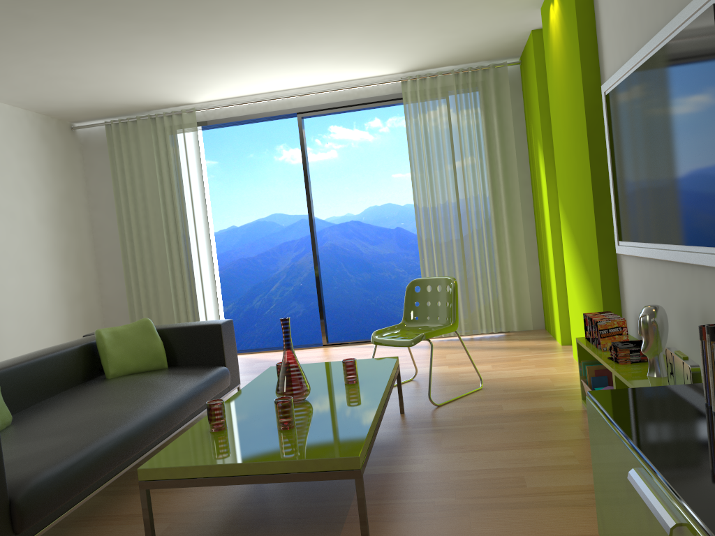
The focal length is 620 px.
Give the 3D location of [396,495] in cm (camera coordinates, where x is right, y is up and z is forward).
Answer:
(16, -95, 257)

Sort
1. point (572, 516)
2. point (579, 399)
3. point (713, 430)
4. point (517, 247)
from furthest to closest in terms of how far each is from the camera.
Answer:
point (517, 247)
point (579, 399)
point (572, 516)
point (713, 430)

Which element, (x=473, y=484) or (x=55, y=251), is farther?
(x=55, y=251)

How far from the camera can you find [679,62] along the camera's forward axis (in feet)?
7.59

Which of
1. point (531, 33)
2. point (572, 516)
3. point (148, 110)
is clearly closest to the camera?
point (572, 516)

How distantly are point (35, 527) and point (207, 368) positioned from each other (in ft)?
5.95

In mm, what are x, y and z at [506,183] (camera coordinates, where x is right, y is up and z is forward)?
(1429, 813, 5936)

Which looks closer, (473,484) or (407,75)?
(473,484)

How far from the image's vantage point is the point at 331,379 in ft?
10.9

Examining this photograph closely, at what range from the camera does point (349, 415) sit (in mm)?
2595

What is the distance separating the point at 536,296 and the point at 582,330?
184cm

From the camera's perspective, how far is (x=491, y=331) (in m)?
6.08

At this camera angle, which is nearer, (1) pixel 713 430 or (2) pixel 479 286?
(1) pixel 713 430

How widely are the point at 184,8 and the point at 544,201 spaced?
10.7ft

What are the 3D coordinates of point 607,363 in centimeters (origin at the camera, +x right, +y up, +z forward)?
(116, -44, 286)

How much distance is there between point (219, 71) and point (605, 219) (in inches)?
135

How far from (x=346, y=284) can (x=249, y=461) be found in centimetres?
1045

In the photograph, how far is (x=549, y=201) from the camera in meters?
5.16

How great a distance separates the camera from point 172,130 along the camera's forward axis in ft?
21.1

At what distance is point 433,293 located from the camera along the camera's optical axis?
430cm

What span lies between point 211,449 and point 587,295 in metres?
2.68

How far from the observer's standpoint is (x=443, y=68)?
6016 mm

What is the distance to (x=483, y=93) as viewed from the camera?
592 cm
